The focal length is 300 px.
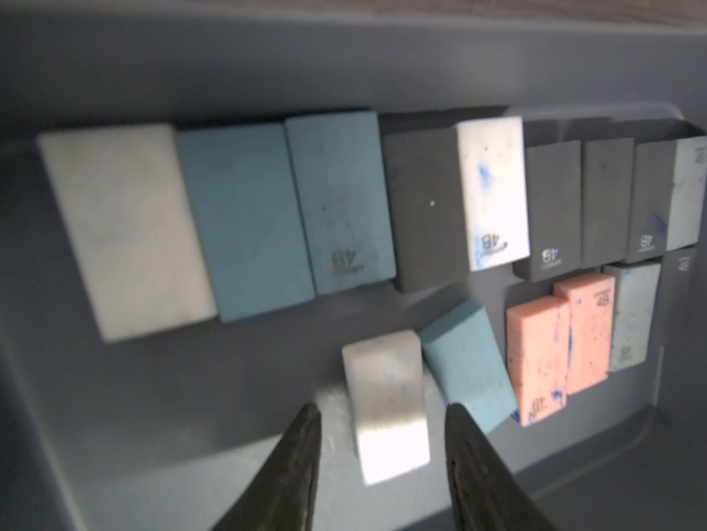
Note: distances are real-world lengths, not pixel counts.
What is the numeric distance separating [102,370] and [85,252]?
0.115 feet

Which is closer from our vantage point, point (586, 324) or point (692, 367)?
point (586, 324)

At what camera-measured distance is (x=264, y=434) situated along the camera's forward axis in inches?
4.01

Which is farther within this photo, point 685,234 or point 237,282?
point 685,234

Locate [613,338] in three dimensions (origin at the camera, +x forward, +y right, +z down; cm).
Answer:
(12.1, 11.4, 3.0)

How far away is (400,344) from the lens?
0.306ft

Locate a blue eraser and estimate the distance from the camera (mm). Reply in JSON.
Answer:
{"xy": [464, 364], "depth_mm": 99}

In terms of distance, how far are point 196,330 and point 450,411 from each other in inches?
3.10

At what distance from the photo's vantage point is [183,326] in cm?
8.9

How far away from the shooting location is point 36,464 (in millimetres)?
87

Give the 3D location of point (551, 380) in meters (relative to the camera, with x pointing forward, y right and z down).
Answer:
(0.113, 0.079, 0.043)

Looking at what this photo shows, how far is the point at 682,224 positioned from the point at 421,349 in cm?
13.0

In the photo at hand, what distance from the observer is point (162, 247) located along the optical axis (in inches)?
2.85

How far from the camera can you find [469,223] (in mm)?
90

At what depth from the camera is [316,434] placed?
0.094 m

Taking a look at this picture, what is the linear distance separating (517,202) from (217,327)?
0.330ft

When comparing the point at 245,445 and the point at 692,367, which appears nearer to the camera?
the point at 245,445

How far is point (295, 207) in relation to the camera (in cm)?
7.7

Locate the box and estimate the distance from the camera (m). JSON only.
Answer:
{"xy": [130, 414], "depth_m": 0.091}
